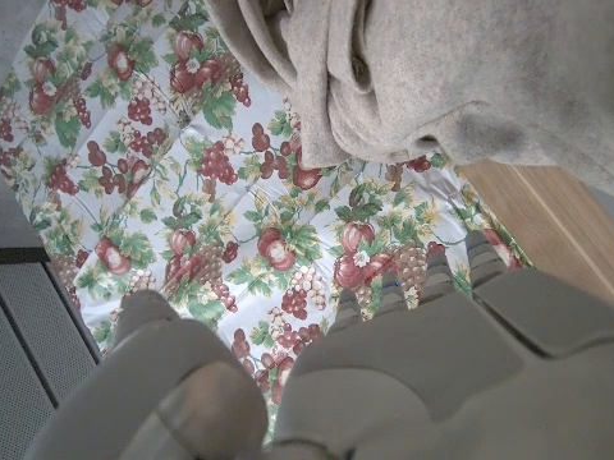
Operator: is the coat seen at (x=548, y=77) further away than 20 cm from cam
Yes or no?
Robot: no
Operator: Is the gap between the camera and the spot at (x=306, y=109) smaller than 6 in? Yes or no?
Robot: no
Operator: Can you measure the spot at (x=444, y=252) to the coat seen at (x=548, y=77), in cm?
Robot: 42.0 cm
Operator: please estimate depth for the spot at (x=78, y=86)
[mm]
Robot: 783 mm
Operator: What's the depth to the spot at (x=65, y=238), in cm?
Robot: 78.2 cm
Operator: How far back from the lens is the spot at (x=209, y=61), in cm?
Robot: 69.9 cm
